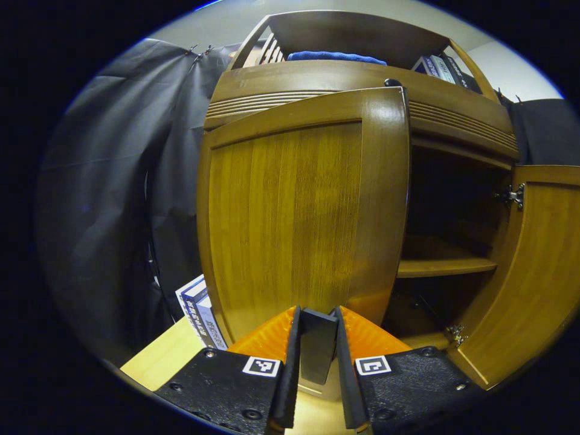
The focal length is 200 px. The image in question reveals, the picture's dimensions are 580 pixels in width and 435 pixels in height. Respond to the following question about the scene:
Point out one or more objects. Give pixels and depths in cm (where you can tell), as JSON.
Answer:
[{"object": "dark handle", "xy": [318, 350]}, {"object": "shoe cabinet", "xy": [354, 78], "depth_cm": 19.8}, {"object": "pale table", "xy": [161, 356]}]

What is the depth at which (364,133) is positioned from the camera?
11.7 cm

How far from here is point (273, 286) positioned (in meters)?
0.180

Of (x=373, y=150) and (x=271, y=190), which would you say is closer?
(x=373, y=150)

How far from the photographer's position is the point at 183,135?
0.572 m

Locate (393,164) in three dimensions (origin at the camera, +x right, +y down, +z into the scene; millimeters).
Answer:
(66, -41, 110)

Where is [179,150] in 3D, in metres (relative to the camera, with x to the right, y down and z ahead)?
(-0.406, -0.268, 0.574)

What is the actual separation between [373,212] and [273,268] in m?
0.108

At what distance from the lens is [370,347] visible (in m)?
0.066

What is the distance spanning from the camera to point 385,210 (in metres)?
0.116

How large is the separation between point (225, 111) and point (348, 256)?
28.0cm

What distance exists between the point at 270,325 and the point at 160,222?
25.62 inches

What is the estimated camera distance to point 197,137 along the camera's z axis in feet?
1.964

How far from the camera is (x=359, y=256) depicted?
0.424 ft

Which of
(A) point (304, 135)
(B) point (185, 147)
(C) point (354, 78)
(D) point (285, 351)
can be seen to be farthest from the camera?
(B) point (185, 147)

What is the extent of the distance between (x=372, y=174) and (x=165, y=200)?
2.193 ft

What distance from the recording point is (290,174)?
0.154 metres

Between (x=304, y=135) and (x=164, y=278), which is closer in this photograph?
(x=304, y=135)
